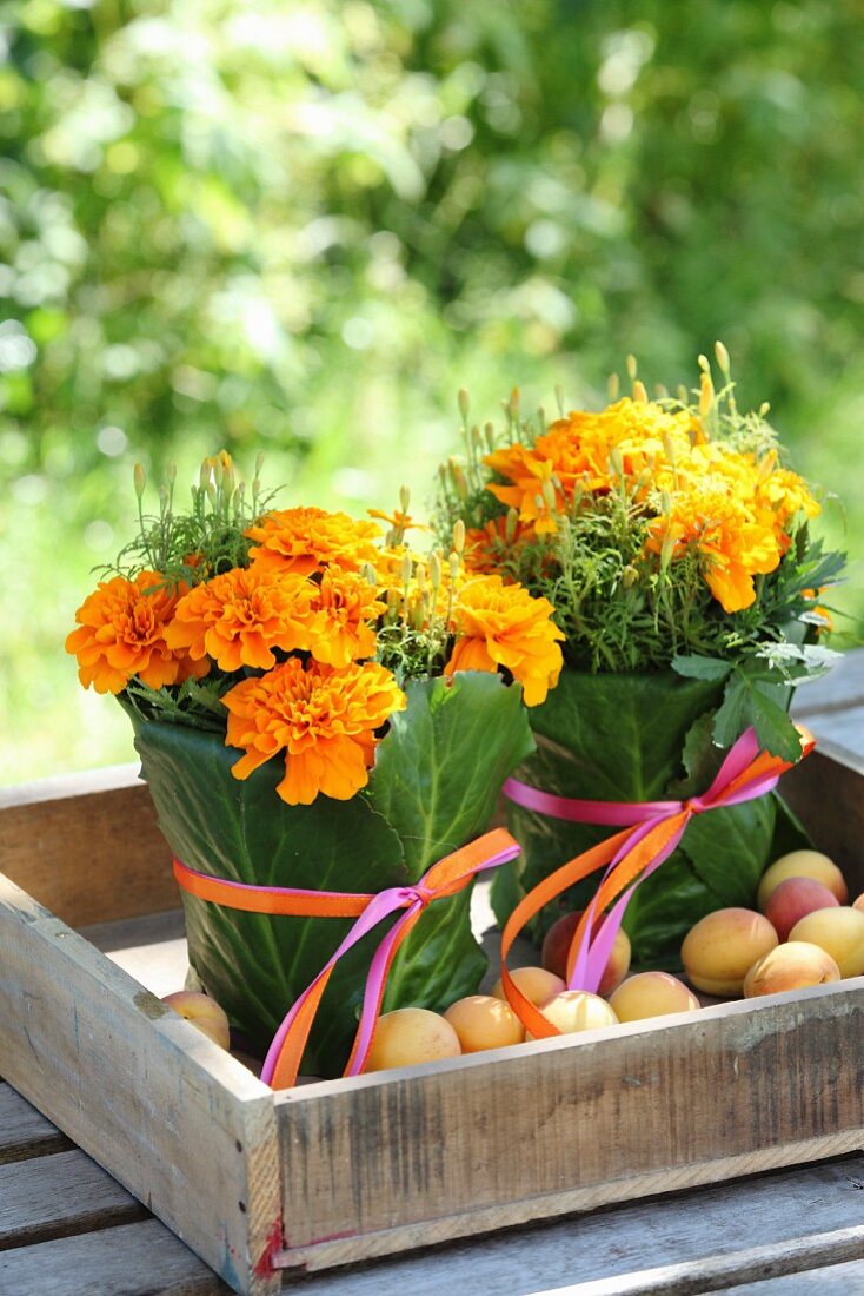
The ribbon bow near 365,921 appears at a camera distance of 1.198 meters.
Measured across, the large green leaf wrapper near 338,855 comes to 0.192 meters.
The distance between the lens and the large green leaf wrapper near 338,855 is 1.195 meters.
